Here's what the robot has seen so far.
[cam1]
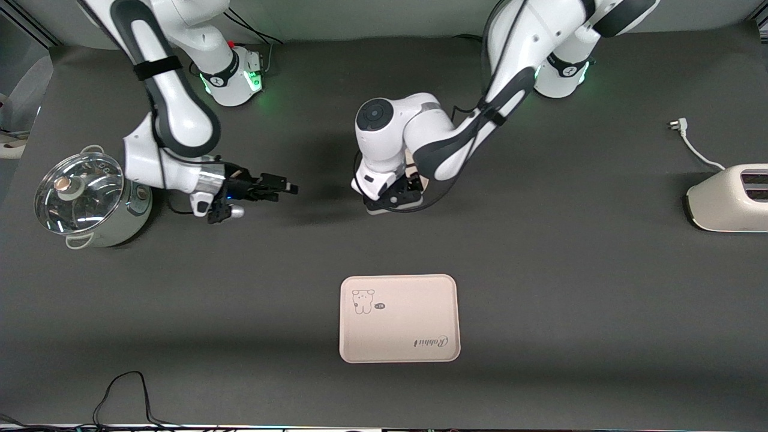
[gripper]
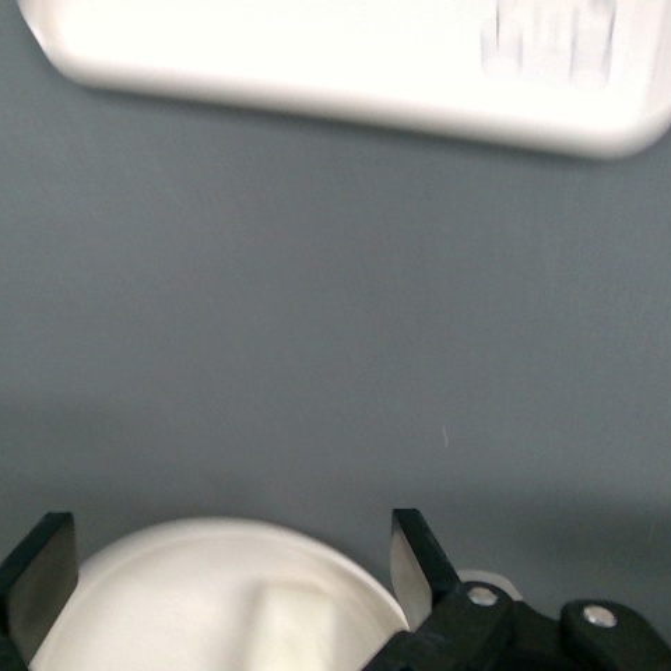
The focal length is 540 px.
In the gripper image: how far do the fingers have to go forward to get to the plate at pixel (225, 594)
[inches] 3.8 inches.
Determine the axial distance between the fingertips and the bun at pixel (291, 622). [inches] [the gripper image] 3.6 inches.
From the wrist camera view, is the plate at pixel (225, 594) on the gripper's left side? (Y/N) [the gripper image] Y.
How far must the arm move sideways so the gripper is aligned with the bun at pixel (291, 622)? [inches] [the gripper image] Right by 0.8 inches.
